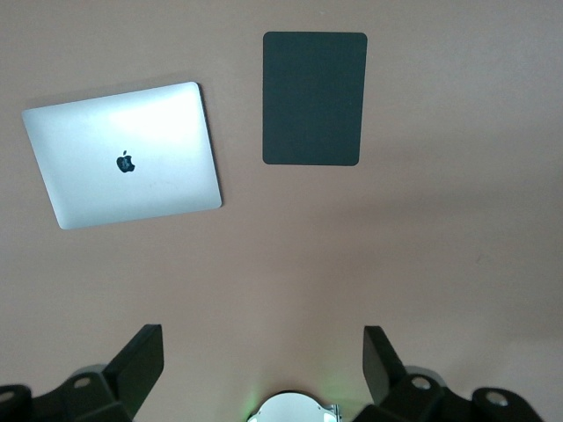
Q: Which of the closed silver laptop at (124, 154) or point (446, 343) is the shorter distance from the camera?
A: the closed silver laptop at (124, 154)
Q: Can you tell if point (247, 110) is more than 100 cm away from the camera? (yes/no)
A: no
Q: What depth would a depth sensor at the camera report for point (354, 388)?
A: 70.7 cm
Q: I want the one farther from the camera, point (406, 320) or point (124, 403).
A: point (406, 320)
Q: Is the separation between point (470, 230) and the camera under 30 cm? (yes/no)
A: no
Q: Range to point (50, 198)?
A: 60.5 cm
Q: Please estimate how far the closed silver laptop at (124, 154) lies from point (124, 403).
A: 53.6 cm
